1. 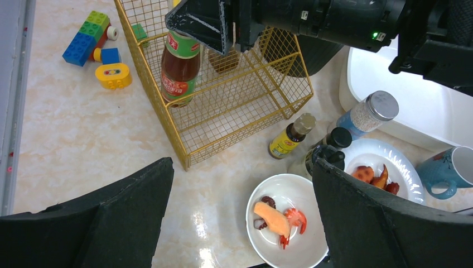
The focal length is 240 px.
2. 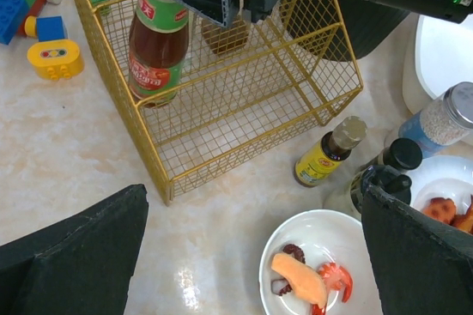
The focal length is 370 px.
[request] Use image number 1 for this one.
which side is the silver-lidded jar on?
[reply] Right.
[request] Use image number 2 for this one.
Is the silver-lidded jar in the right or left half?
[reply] Right.
